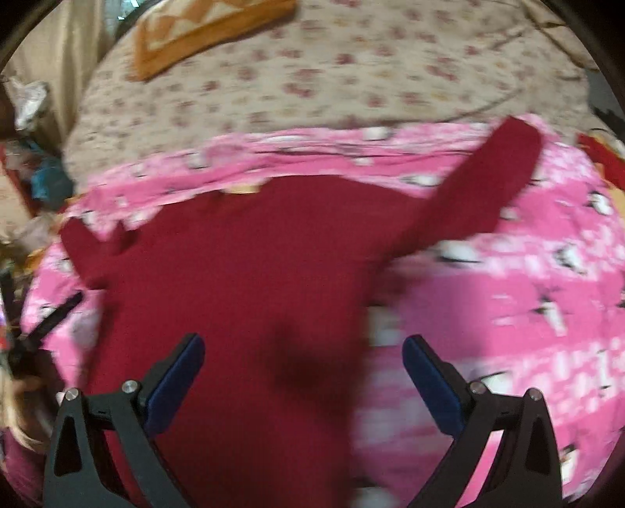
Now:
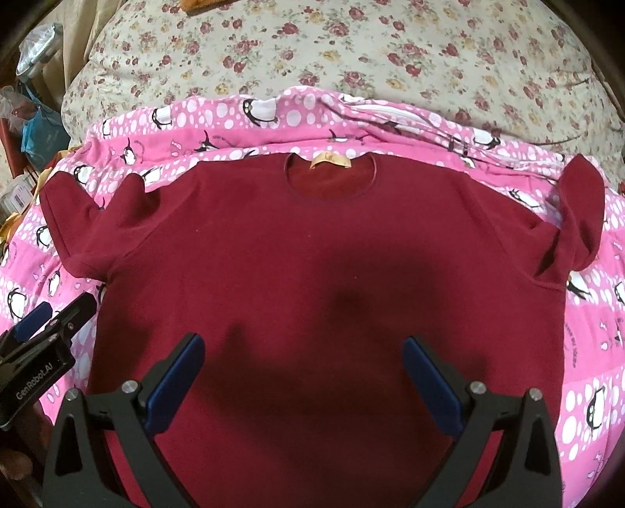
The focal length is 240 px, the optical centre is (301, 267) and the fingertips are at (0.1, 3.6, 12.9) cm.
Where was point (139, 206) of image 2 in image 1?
[126, 240]
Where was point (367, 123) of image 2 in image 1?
[271, 153]
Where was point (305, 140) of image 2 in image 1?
[229, 176]
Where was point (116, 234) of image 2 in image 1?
[112, 260]
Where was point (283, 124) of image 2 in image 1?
[214, 168]
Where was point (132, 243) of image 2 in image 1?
[119, 264]
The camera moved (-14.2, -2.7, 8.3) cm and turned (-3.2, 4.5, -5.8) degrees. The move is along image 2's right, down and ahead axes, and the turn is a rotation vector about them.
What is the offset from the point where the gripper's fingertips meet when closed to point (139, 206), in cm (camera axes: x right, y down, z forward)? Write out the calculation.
Match in image 1: (126, 240)
Lens distortion: too large to triangulate
Depth ≈ 21.4 cm
Right of the camera ≈ -17.9 cm
Down from the camera ≈ -6.7 cm
From the fingertips = (right, down, depth) − fingertips = (-17.9, -6.7, 21.4) − (0.1, 3.6, 12.9) = (-18.0, -10.3, 8.5) cm
Between the fingers? no
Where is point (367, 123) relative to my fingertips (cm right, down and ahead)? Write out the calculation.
Match in image 1: (271, 153)
Lens distortion: too large to triangulate
Depth ≈ 25.8 cm
Right of the camera ≈ 8.4 cm
Down from the camera ≈ -18.3 cm
From the fingertips = (right, down, depth) − fingertips = (8.4, -18.3, 25.8) − (0.1, 3.6, 12.9) = (8.3, -21.9, 12.9) cm
Between the fingers? no
